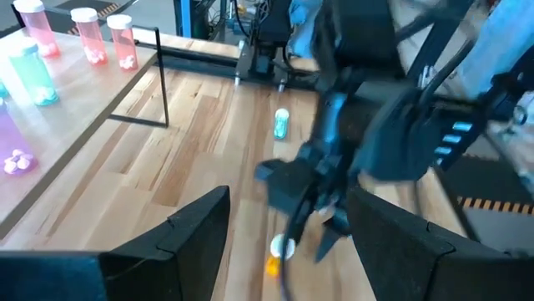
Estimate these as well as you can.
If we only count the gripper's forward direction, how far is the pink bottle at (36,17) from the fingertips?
Around 26.0 centimeters to go.

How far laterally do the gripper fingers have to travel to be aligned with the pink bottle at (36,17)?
Approximately 29.1 centimeters left.

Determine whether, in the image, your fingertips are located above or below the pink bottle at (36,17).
In the image, the fingertips are below the pink bottle at (36,17).

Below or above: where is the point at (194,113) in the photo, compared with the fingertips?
The point at (194,113) appears above the fingertips in the photo.

